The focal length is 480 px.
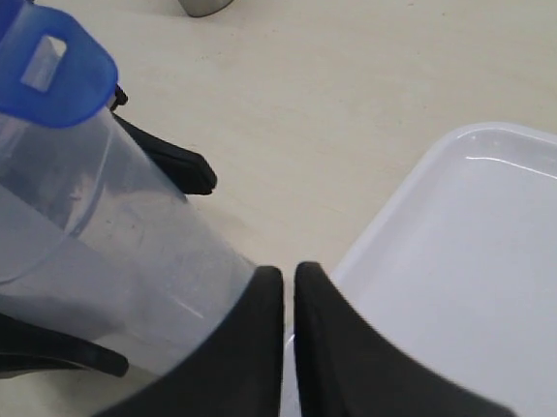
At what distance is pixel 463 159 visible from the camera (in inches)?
10.32

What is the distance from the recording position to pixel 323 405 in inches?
2.53

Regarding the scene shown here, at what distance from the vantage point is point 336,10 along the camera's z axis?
15.69 inches

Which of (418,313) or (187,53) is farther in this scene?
(187,53)

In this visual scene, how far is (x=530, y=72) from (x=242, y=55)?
0.22 metres

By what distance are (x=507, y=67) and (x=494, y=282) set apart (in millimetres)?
151

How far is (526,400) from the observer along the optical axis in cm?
19.0

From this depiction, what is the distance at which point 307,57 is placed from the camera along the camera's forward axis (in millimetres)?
372

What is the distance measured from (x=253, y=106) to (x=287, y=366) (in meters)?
0.20

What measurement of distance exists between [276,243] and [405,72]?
15.1 centimetres

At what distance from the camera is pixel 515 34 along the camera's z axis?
1.028 ft

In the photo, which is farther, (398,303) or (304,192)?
(304,192)

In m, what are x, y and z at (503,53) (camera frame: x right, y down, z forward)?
(0.143, -0.099, 0.305)

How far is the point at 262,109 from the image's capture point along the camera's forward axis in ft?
1.15

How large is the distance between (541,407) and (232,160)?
0.722 feet

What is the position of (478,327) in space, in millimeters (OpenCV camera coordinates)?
(86, 51, 211)

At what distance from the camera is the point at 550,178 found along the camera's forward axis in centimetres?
24.1

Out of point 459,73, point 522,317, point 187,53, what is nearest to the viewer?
point 522,317

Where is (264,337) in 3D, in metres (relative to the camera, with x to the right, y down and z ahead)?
(-0.002, 0.021, 0.080)

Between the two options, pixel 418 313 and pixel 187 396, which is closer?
pixel 187 396

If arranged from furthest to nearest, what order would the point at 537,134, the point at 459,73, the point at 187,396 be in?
1. the point at 459,73
2. the point at 537,134
3. the point at 187,396

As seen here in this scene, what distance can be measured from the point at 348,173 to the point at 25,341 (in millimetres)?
194

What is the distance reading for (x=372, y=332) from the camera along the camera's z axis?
0.08 m
